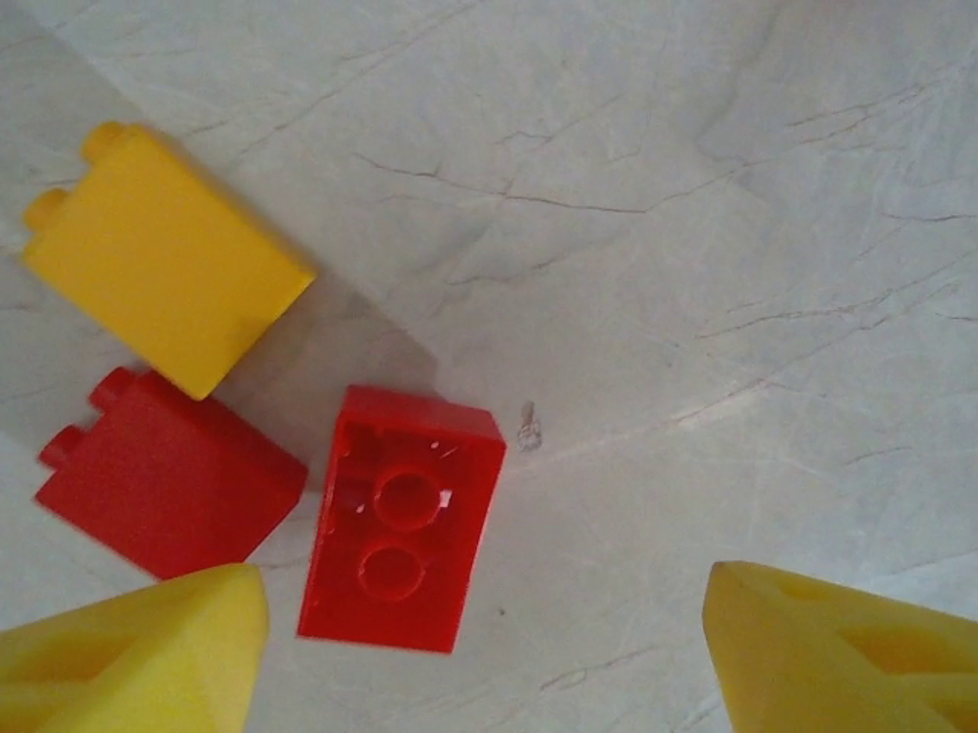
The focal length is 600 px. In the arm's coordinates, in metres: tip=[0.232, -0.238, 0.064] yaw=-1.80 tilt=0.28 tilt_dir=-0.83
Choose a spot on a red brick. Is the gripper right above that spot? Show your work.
Red brick: at (401, 519)
Going straight down, the gripper lands at: (463, 522)
Gap right in the image ≈ -0.012 m
Gap up in the image ≈ 0.001 m
Image right, in the arm's axes = (cos(yaw), sin(yaw)) = (cos(-1.80), sin(-1.80)) = (-0.227, -0.974)
Image up, in the arm's axes = (-sin(yaw), cos(yaw)) = (0.974, -0.227)
Move = gap right · image right + gap up · image up = -0.012 · (-0.227, -0.974) + 0.001 · (0.974, -0.227) = (0.004, 0.011) m
New position = tip + move = (0.232, -0.238) + (0.004, 0.011) = (0.236, -0.227) m
Distance to move = √(0.004² + 0.011²) = 0.012 m
Lined up (within 0.02 m)? 0.012 < 0.02, so yes
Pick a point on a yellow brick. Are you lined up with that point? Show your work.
Yellow brick: at (161, 260)
Going straight down, the gripper lands at: (463, 522)
Gap right in the image ≈ -0.051 m
Gap up in the image ≈ 0.051 m
Image right, in the arm's axes = (cos(yaw), sin(yaw)) = (cos(-1.80), sin(-1.80)) = (-0.227, -0.974)
Image up, in the arm's axes = (-sin(yaw), cos(yaw)) = (0.974, -0.227)
Move = gap right · image right + gap up · image up = -0.051 · (-0.227, -0.974) + 0.051 · (0.974, -0.227) = (0.061, 0.038) m
New position = tip + move = (0.232, -0.238) + (0.061, 0.038) = (0.293, -0.200) m
Distance to move = √(0.061² + 0.038²) = 0.072 m
Lined up (within 0.02 m)? 0.072 ≥ 0.02, so no
